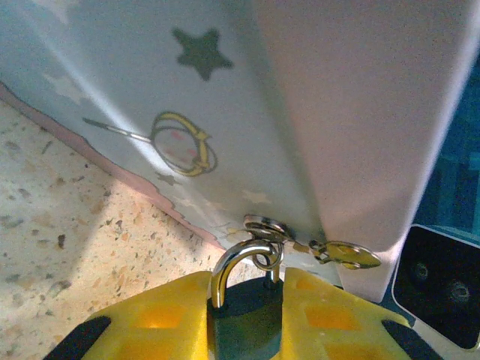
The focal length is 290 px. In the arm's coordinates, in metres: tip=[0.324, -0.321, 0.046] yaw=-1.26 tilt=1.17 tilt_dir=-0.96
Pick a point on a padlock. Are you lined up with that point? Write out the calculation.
Padlock: pixel (244, 318)
Going straight down, the gripper lands at: (243, 286)
Gap right in the image ≈ -0.012 m
Gap up in the image ≈ -0.001 m
Image right, in the arm's axes = (cos(yaw), sin(yaw)) = (cos(-1.26), sin(-1.26)) = (0.306, -0.952)
Image up, in the arm's axes = (-sin(yaw), cos(yaw)) = (0.952, 0.306)
Move = gap right * image right + gap up * image up = -0.012 * (0.306, -0.952) + (-0.001) * (0.952, 0.306) = (-0.005, 0.011) m
Goal = tip + move = (0.324, -0.321) + (-0.005, 0.011) = (0.319, -0.310) m
Distance to move = sqrt((-0.005)^2 + 0.011^2) = 0.012 m
Lined up (within 0.02 m)? 0.012 < 0.02, so yes
